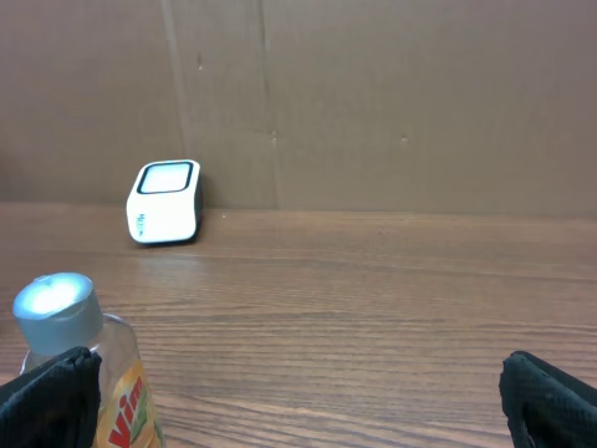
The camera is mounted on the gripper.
Horizontally, the bottle is offset from the gripper to the left.
The fingertips would draw level with the bottle after a forward move of 62 mm.
